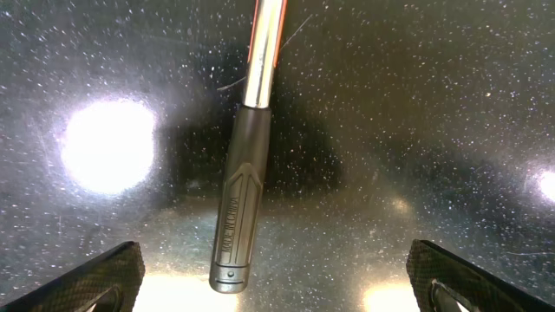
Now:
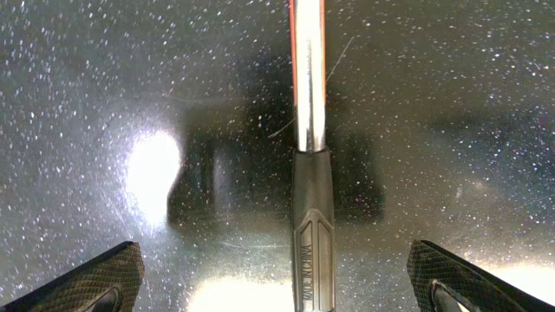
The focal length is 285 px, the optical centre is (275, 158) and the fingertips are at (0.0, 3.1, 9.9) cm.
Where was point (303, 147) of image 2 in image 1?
[248, 103]
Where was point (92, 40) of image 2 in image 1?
out of view
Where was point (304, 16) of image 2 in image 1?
out of view
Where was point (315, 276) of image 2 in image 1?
[236, 229]
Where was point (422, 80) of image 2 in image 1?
[363, 69]
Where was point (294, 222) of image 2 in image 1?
[226, 173]
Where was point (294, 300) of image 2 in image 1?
[213, 252]
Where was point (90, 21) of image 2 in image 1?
out of view
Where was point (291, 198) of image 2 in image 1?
[228, 151]
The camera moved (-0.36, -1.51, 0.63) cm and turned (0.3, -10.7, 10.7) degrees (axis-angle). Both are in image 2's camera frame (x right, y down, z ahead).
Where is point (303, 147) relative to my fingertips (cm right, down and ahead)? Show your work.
Match in image 1: (248, 103)
Lens distortion: small
With the camera's turn undone = (248, 103) rotated by (-0.3, 10.7, -10.7) degrees = (291, 106)
Shift in y = 106 - 147 = -41 px
Pixels from centre = 106 - 158 = -52 px
Depth = (focal length × move down - pixels from centre × move ahead) / shift = (285 × (-1.51) - (-52) × 0.63) / (-41) = (-430.35 - (-32.76)) / (-41) = -397.59 / (-41) = 9.7 cm
Right of the camera = (x - centre x) × depth / focal length = (303 - 275) × 9.7 / 285 = 1.0 cm
Down from the camera = (y - centre y) × depth / focal length = (147 - 158) × 9.7 / 285 = -0.4 cm
Offset = (right, down, depth) - fingertips = (1.0, -0.4, 9.7) - (0.0, 3.1, 9.9) = (1.0, -3.5, -0.2) cm
Is that point where the fingertips would close? no
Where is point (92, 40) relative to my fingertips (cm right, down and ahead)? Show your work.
Match in image 1: out of view, so can't triangulate
Depth ≈ 9.7 cm
Right of the camera = (x - centre x) × depth / focal length = (92 - 275) × 9.7 / 285 = -6.2 cm
Down from the camera = (y - centre y) × depth / focal length = (40 - 158) × 9.7 / 285 = -4.0 cm
Offset = (right, down, depth) - fingertips = (-6.2, -4.0, 9.7) - (0.0, 3.1, 9.9) = (-6.2, -7.1, -0.2) cm
Is that point where the fingertips would close? no
